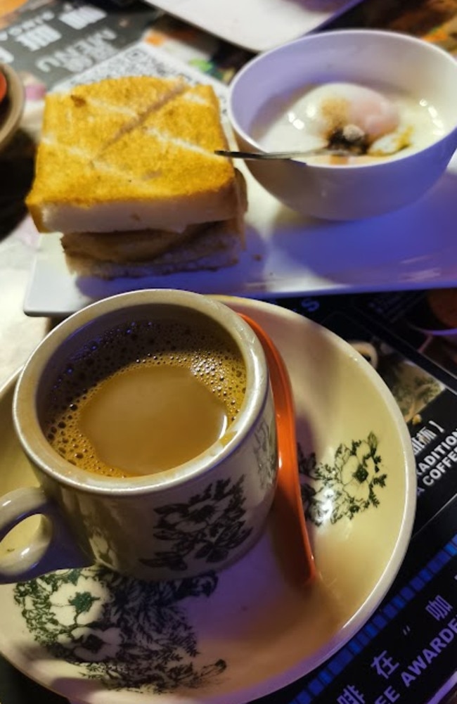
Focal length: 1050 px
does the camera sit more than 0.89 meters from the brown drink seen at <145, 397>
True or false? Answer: false
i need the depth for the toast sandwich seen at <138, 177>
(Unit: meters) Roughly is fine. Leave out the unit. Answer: 0.47
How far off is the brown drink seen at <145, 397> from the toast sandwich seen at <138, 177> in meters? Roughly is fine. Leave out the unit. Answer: 0.15
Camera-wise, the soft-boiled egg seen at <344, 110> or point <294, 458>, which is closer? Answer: point <294, 458>
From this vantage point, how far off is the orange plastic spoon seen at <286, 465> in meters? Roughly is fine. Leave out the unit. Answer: 0.37
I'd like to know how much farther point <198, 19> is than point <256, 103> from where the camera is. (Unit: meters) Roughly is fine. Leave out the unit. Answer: 0.11
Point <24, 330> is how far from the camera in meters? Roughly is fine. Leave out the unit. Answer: 0.48
